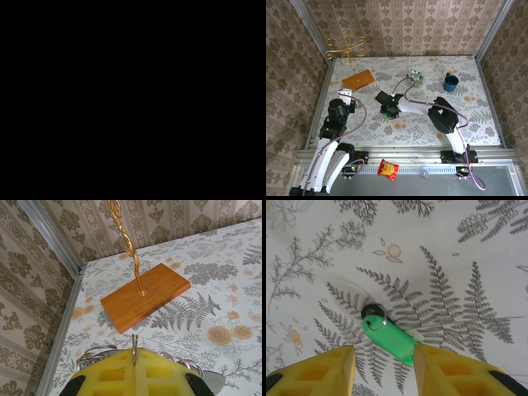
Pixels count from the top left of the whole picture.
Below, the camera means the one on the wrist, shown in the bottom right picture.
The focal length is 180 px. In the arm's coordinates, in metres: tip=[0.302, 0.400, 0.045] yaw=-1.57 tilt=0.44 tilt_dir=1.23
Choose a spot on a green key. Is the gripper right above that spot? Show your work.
Green key: at (390, 337)
Going straight down, the gripper lands at: (400, 330)
Offset right in the picture ≈ -0.006 m
Offset up in the picture ≈ -0.006 m
Picture right, in the arm's axes = (cos(yaw), sin(yaw)) = (cos(-1.57), sin(-1.57)) = (0.001, -1.000)
Picture up, in the arm's axes = (-sin(yaw), cos(yaw)) = (1.000, 0.001)
Move = offset right * picture right + offset up * picture up = -0.006 * (0.001, -1.000) + (-0.006) * (1.000, 0.001) = (-0.006, 0.006) m
New position = tip + move = (0.302, 0.400) + (-0.006, 0.006) = (0.296, 0.406) m
Distance to move = sqrt((-0.006)^2 + 0.006^2) = 0.008 m
Lined up (within 0.02 m)? 0.008 < 0.02, so yes
